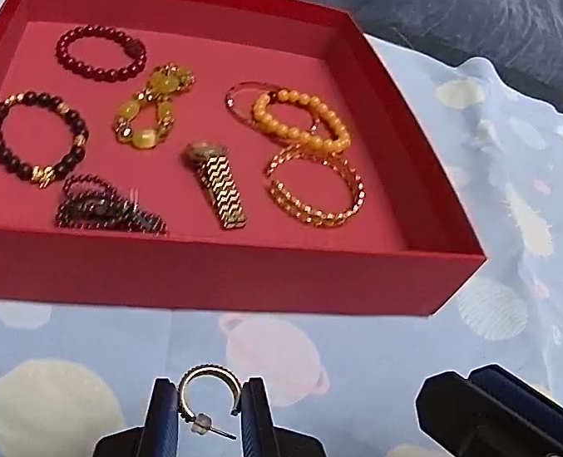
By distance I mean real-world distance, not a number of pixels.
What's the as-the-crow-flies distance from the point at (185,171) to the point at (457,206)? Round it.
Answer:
0.14 metres.
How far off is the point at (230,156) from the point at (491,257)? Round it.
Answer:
0.17 metres.
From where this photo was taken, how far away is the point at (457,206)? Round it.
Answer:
0.25 metres.
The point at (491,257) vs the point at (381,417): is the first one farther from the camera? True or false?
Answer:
True.
